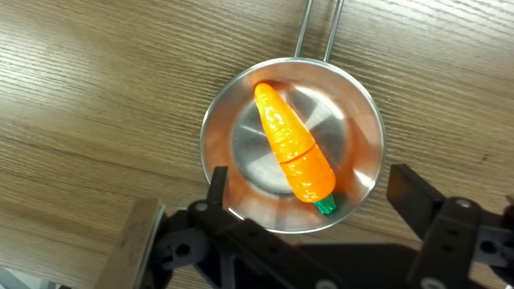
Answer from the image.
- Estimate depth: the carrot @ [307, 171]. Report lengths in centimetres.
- ~21.6 centimetres
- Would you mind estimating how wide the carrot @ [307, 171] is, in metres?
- ~0.031 metres
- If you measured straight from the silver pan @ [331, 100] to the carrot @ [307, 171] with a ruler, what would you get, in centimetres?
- ~6.0 centimetres
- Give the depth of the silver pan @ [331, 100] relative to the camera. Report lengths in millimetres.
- ~232 millimetres
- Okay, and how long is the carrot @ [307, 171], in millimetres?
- ~115 millimetres
